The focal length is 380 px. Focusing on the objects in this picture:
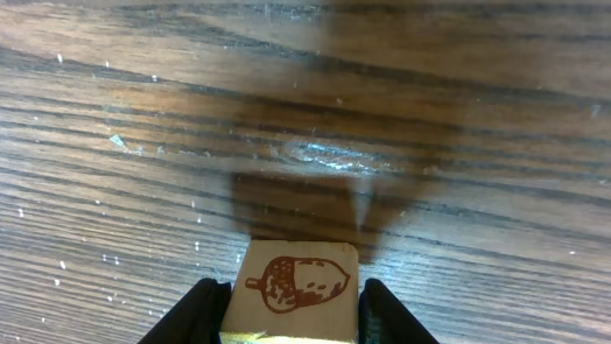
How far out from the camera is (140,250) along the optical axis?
0.380ft

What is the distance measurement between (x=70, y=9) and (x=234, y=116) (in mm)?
43

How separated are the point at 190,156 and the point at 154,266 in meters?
0.045

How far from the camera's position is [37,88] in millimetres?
91

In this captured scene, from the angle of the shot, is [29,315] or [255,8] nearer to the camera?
[255,8]

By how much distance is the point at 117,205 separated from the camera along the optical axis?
0.354ft

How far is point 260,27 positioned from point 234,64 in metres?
0.010

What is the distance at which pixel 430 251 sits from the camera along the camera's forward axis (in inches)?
3.97

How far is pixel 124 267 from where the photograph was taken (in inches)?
4.78

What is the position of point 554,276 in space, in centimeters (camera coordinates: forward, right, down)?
(10.0, 6.3, 2.7)

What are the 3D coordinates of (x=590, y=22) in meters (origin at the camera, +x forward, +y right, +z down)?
(0.070, 0.051, -0.027)

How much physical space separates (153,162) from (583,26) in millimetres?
98

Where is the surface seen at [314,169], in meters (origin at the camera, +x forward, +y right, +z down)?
(0.093, 0.002, -0.001)

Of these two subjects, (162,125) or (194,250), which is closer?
(162,125)

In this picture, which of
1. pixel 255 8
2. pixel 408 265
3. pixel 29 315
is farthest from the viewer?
pixel 29 315

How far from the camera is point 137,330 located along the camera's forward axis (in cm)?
13.8

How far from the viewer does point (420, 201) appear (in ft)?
0.307

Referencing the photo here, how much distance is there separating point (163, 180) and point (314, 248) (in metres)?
0.045

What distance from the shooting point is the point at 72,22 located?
0.268 feet

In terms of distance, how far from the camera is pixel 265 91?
84mm

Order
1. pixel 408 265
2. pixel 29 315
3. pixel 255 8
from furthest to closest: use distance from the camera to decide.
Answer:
pixel 29 315, pixel 408 265, pixel 255 8

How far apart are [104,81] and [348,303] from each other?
77 mm

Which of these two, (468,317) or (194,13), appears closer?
(194,13)
